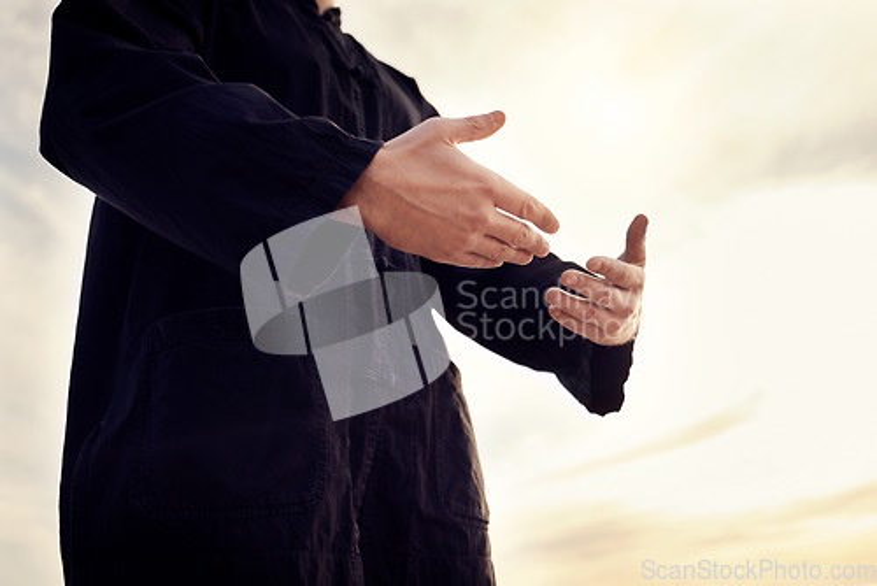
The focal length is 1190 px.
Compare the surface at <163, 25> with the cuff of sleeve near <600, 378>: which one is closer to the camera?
surface at <163, 25>
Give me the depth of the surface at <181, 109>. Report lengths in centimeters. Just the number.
102.3
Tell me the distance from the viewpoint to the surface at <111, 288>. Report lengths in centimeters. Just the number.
114.9
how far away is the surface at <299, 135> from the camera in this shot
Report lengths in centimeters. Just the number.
101.5
